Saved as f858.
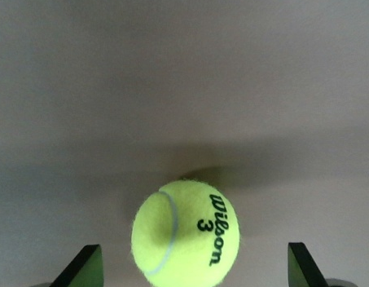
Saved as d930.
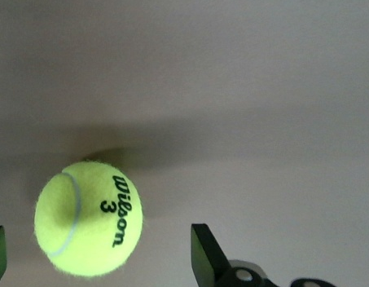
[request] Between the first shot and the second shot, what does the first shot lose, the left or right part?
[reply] Right
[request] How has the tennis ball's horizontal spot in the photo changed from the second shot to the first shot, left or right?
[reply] Right
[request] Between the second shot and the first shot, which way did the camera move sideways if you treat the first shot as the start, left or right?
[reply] Right
